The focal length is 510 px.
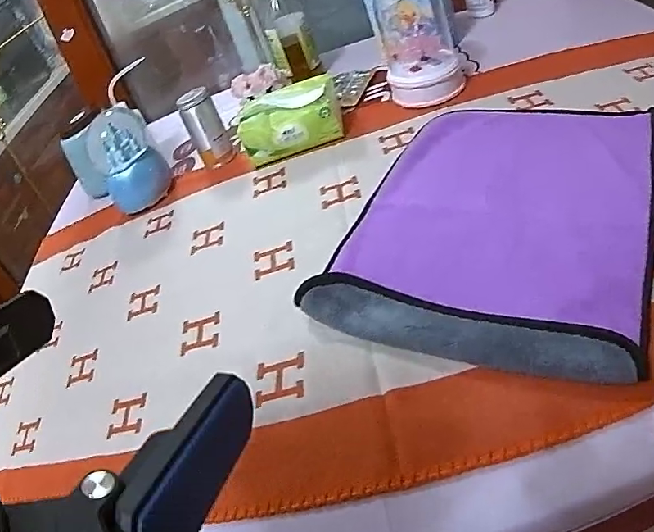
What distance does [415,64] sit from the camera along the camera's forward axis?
0.637 meters

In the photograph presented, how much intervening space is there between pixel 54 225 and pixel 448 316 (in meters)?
0.767

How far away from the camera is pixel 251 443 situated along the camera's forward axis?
0.392 m

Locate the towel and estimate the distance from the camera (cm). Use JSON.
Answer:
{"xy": [519, 218], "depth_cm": 44.2}

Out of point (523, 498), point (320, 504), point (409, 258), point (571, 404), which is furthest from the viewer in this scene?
point (409, 258)

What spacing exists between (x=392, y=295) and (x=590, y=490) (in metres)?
0.223

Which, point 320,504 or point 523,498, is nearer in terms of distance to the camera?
point 523,498

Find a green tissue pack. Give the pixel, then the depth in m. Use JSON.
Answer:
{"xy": [290, 130], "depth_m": 0.643}

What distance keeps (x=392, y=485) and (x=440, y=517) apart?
0.041 m

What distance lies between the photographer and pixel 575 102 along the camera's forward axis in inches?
21.46

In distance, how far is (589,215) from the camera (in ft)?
1.348

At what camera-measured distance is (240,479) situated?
373 millimetres

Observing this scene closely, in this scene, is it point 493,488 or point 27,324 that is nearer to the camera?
point 27,324

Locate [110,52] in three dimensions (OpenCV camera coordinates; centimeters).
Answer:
(-48.7, -42.9, 93.0)

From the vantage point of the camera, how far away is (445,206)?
0.487 meters

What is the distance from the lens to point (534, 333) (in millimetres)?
338

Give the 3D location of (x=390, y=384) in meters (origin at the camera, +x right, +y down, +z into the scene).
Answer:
(0.047, 0.093, 0.382)

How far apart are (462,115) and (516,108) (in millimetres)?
69

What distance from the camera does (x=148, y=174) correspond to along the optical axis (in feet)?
2.305
